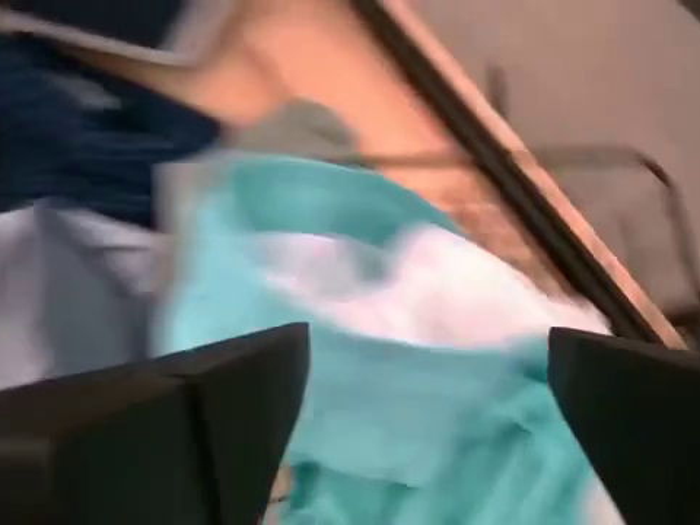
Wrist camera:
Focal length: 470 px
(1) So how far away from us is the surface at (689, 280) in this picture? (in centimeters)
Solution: Roughly 118 centimeters
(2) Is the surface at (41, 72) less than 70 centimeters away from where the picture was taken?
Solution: Yes
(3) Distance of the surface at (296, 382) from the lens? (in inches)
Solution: Roughly 4 inches
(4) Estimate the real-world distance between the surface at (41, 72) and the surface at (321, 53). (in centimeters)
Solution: Roughly 22 centimeters
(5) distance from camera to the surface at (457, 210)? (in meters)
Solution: Roughly 0.37 meters
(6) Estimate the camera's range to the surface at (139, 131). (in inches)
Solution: Roughly 15 inches
